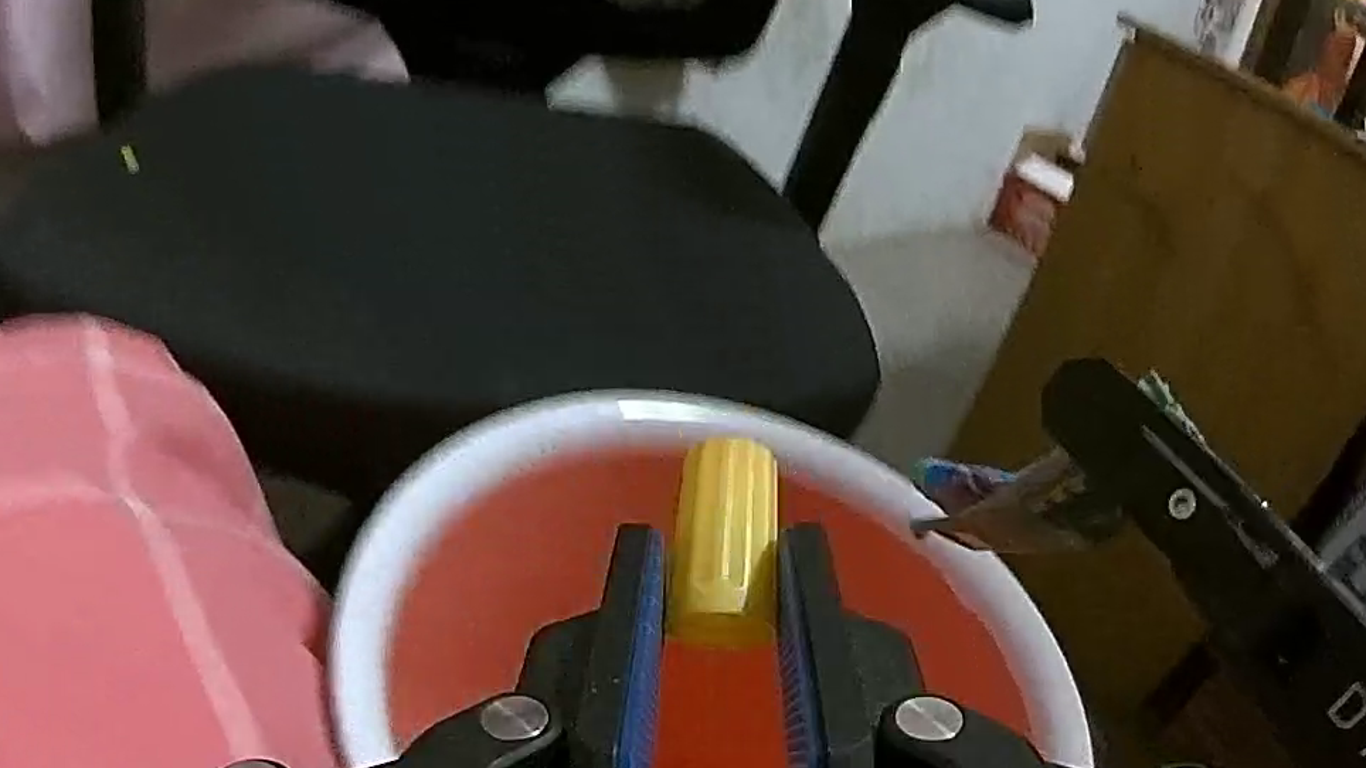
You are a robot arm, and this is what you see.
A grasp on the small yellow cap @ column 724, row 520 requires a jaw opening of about 1.4 cm.
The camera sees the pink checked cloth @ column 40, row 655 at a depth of 15.7 cm.
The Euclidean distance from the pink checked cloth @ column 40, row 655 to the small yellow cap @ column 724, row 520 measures 18.1 cm.
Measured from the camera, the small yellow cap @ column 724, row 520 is 12.0 cm away.
